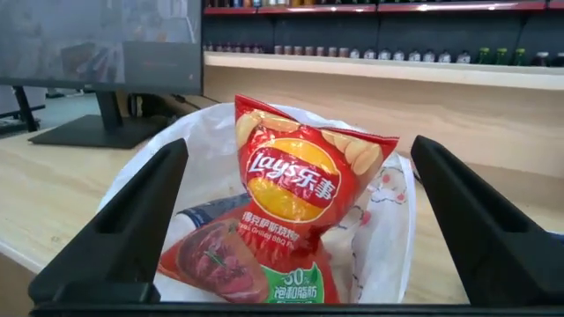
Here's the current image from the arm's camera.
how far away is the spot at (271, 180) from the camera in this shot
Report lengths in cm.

20.3 cm.

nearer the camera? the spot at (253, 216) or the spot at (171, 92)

The spot at (253, 216).

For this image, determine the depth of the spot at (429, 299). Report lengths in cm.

25.8 cm.

